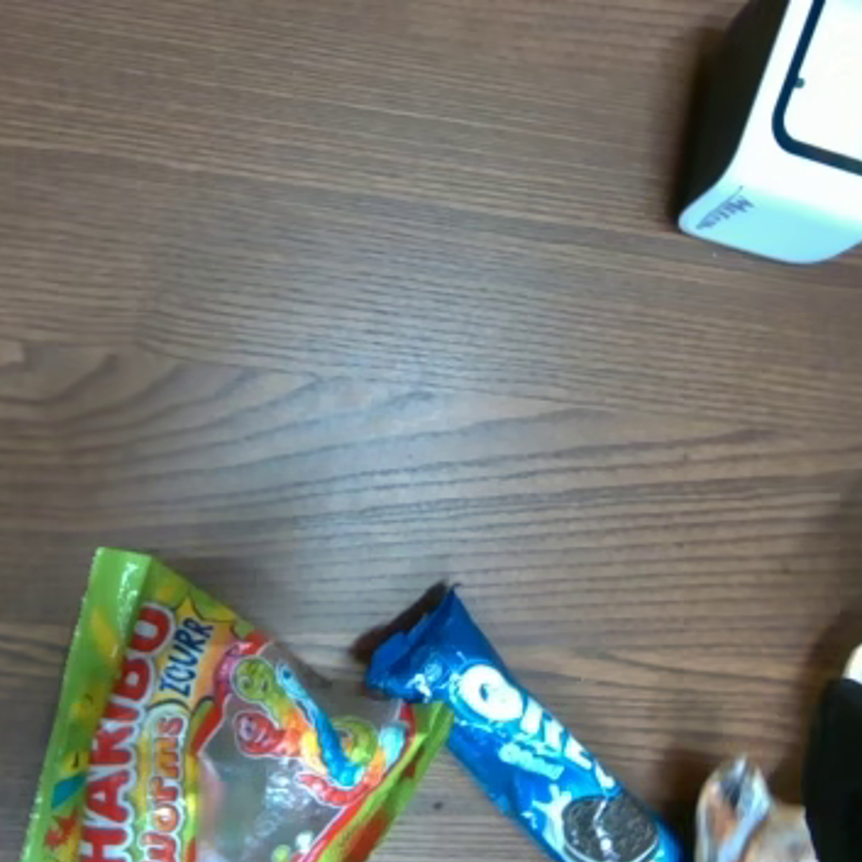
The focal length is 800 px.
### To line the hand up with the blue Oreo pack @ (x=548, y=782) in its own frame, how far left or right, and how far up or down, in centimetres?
It's 7.7 centimetres right and 21.7 centimetres down in the gripper's frame.

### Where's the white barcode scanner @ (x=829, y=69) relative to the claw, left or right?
right

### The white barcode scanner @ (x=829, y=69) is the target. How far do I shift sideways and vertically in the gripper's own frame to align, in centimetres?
Go 19.9 centimetres right and 6.8 centimetres up.

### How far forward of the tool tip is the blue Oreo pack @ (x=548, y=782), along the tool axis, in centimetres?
17.8 centimetres ahead.

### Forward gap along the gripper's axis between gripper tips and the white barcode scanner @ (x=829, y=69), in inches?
Around 12.3 inches forward.

